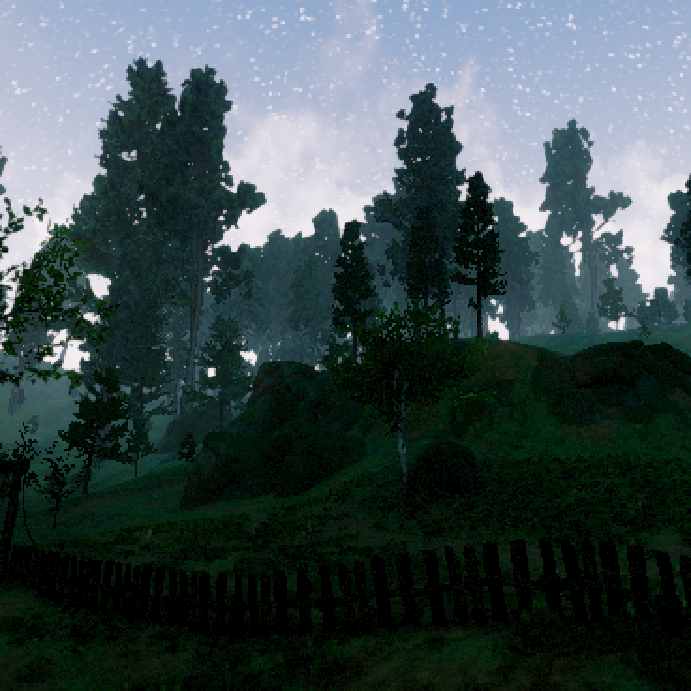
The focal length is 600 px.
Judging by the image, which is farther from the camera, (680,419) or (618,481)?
(680,419)

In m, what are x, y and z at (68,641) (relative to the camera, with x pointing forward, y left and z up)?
(16.46, 6.41, -6.82)

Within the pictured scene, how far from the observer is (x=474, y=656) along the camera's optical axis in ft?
31.5

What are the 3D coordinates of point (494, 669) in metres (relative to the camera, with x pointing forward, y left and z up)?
(8.92, -2.14, -4.41)

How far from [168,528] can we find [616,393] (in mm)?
30729

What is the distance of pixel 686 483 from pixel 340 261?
1757 inches

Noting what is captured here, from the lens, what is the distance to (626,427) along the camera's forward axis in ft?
129

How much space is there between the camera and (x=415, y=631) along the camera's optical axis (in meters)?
11.9

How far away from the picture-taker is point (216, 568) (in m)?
22.6

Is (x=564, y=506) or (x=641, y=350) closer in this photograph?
(x=564, y=506)

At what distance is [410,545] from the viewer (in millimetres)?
24765

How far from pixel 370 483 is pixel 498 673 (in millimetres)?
28032

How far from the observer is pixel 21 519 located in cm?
5873

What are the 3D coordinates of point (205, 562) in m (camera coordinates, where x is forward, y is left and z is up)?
(23.09, 4.66, -7.30)

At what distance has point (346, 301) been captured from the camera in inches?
2559

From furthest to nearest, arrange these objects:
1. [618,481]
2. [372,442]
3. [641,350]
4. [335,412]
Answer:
1. [335,412]
2. [372,442]
3. [641,350]
4. [618,481]

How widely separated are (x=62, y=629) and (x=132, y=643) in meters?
2.52

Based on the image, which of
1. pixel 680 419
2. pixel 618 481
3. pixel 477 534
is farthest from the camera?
pixel 680 419

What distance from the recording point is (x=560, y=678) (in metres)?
7.92

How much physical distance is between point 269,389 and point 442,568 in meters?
44.6

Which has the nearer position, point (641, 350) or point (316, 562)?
point (316, 562)

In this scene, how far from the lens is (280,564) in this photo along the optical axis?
70.5 feet

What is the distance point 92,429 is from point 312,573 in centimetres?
4569
